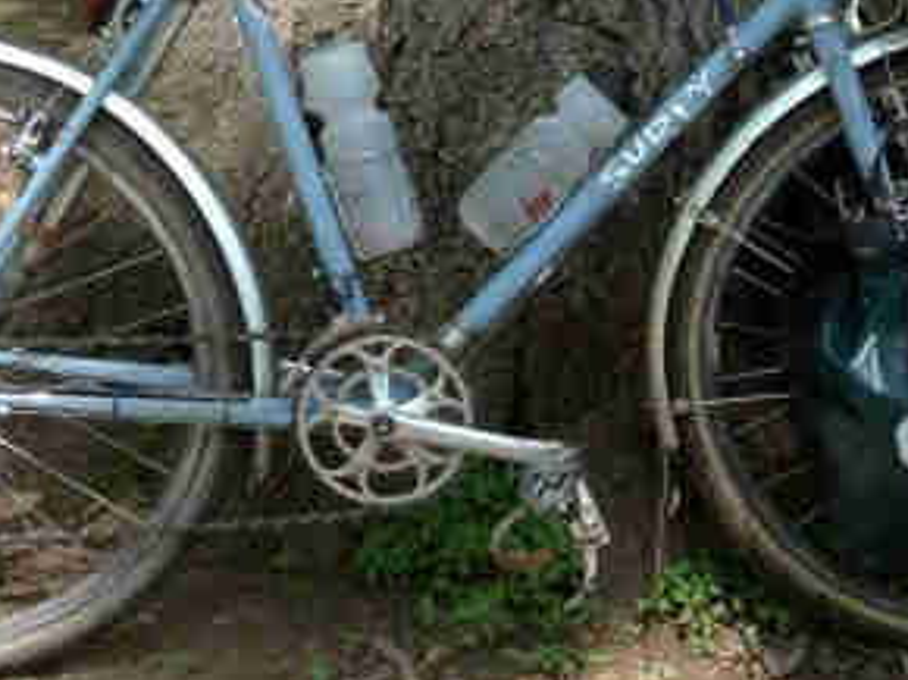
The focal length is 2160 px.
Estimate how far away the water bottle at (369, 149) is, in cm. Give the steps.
Edges: (325, 40), (394, 255)
Actual span: about 31.4 cm
Span in pixels = sqrt((394 - 325)^2 + (255 - 40)^2) = 226 px
Depth = focal length * actual span / span in pixels = 2160 * 31.4 / 226 = 300.1 cm
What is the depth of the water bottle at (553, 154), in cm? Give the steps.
Edges: (608, 97), (473, 239)
Actual span: about 27.7 cm
Span in pixels = sqrt((608 - 473)^2 + (239 - 97)^2) = 196 px
Depth = focal length * actual span / span in pixels = 2160 * 27.7 / 196 = 305.3 cm
